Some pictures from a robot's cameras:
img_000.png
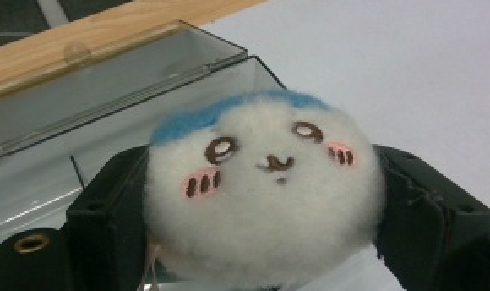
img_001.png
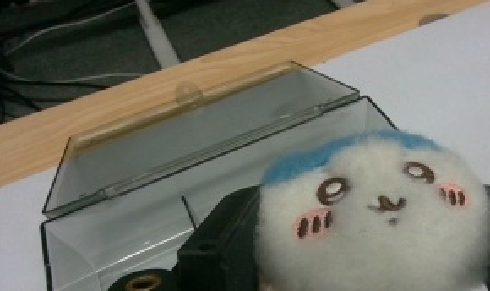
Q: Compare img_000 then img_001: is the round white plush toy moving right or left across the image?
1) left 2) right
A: 2)
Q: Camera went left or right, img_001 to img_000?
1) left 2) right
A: 2)
